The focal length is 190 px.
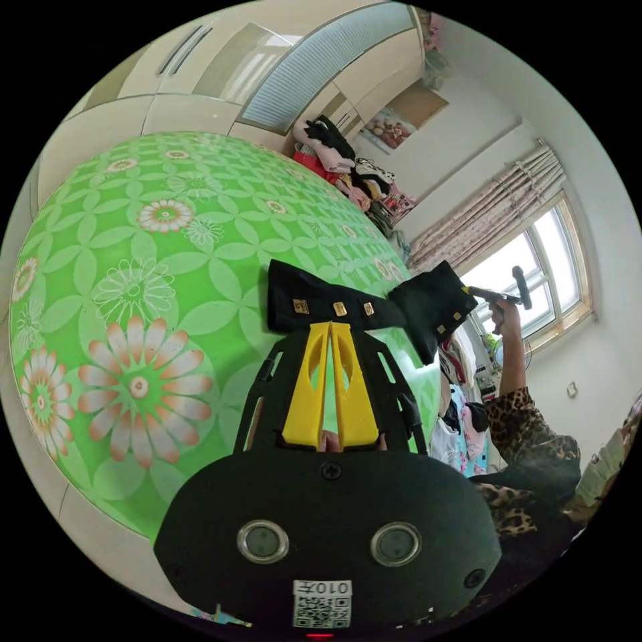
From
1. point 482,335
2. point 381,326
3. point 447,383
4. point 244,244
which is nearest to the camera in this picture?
point 244,244

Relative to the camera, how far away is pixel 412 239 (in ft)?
5.736

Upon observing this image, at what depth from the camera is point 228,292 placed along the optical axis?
0.187 m

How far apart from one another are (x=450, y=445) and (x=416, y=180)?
2.317m

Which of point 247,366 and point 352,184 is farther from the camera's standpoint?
point 352,184

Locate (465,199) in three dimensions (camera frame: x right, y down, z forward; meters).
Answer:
(1.390, -1.257, 1.261)

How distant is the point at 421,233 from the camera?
166.8 centimetres

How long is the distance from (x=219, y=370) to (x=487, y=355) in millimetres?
2893

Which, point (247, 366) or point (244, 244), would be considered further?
point (244, 244)

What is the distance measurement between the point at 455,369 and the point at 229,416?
1.347m

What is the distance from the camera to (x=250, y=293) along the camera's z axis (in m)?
0.204

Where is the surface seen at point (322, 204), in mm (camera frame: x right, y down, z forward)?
(-3, -372, 497)

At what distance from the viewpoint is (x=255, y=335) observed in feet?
0.611

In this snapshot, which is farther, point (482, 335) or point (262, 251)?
point (482, 335)

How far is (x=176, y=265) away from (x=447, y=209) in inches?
86.02

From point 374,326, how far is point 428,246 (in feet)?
5.906

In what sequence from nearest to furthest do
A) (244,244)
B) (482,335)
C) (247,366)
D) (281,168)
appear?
(247,366) → (244,244) → (281,168) → (482,335)

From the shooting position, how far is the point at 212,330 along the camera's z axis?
0.523 feet

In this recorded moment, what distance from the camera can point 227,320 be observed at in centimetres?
17.3

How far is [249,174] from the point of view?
336 millimetres

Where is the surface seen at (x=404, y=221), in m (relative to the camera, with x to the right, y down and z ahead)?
(0.865, -1.140, 1.714)

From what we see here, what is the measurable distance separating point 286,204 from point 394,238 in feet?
5.453

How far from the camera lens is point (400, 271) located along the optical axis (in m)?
0.664
